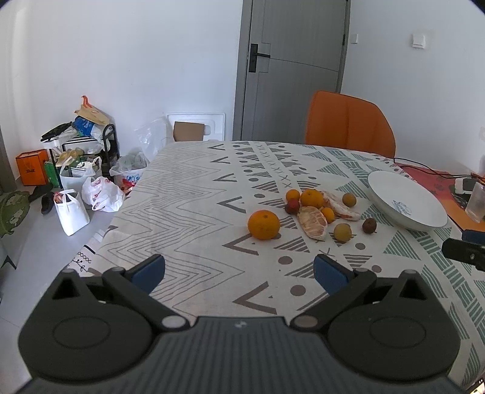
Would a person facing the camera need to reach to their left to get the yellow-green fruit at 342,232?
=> yes
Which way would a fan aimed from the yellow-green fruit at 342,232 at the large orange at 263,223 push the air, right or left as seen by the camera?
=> left
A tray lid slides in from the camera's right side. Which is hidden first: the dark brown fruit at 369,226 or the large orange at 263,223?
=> the dark brown fruit
